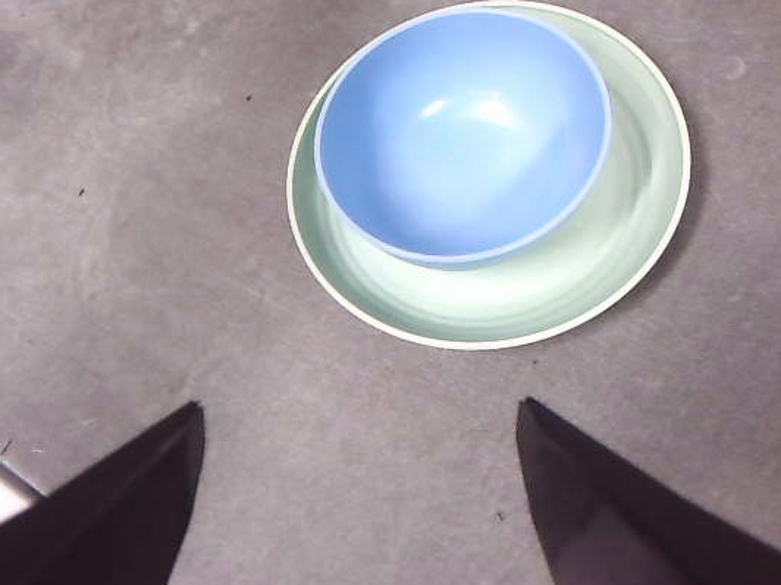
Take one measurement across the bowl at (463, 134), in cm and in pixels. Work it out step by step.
Actual size ≈ 13.8 cm
Edge pixels: (329, 202), (596, 68)
Apparent size = √((596 - 329)² + (202 - 68)²) = 299 px
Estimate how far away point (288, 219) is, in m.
0.381
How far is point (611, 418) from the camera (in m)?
0.299
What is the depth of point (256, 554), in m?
0.313
